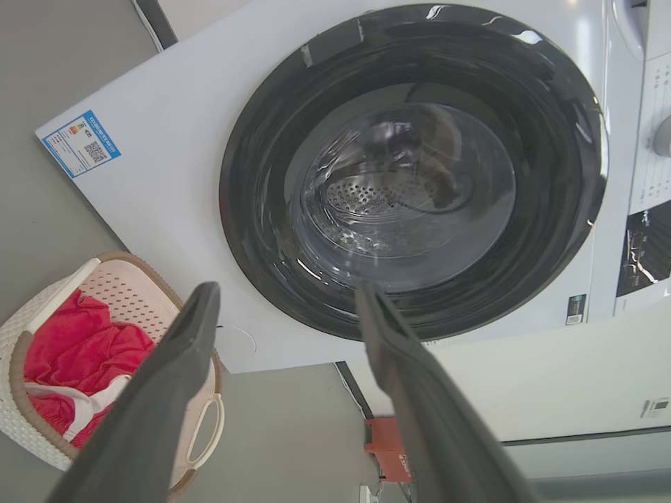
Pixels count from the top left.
Operator: Along the viewing direction, how far away is the surface at x=414, y=28? [centimeters]
Robot: about 33.2 centimeters
Operator: is the surface at x=332, y=96 nearer to camera compared to the surface at x=270, y=264
Robot: yes
Operator: please estimate depth for the surface at x=83, y=302
[centimeters]
Robot: about 45.5 centimeters
Operator: What is the depth value of the surface at x=104, y=372? [centimeters]
Robot: about 42.4 centimeters
Operator: is the surface at x=567, y=154 nearer to camera compared to the surface at x=356, y=441
Robot: yes
